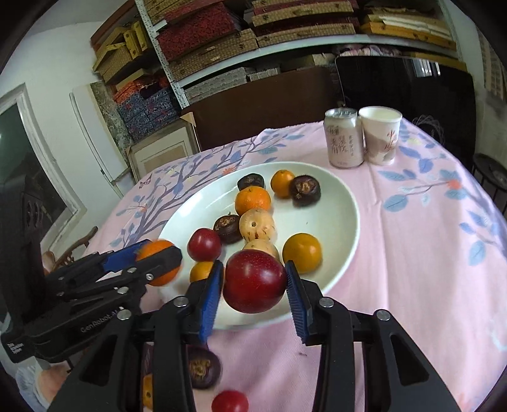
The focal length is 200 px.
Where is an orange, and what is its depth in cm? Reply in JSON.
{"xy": [254, 196], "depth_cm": 24.1}
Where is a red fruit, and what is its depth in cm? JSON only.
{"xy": [256, 278], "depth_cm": 9.8}
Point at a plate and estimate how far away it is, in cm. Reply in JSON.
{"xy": [331, 219], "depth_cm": 21.5}
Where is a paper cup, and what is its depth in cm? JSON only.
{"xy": [381, 122], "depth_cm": 21.5}
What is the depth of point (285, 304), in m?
0.14
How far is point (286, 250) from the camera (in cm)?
17.7
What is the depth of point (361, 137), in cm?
26.1
